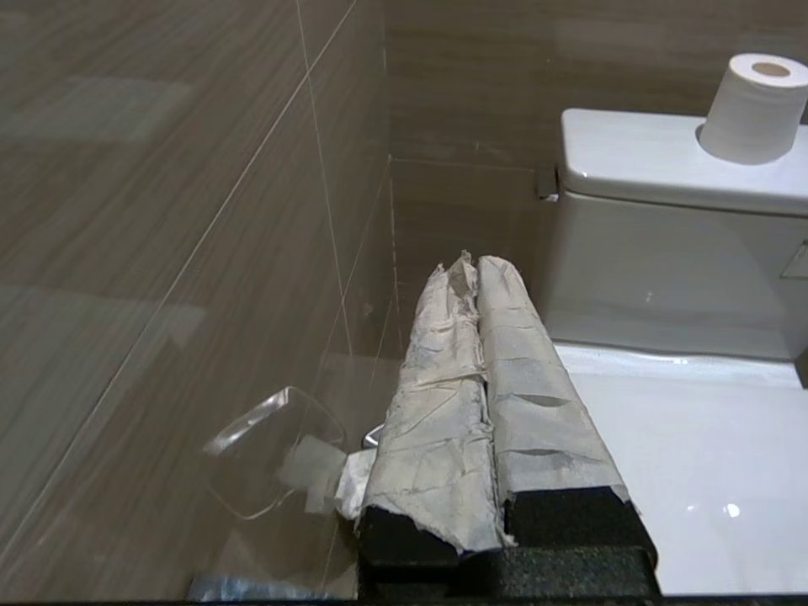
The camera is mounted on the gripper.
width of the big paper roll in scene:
10 cm
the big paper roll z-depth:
61 cm
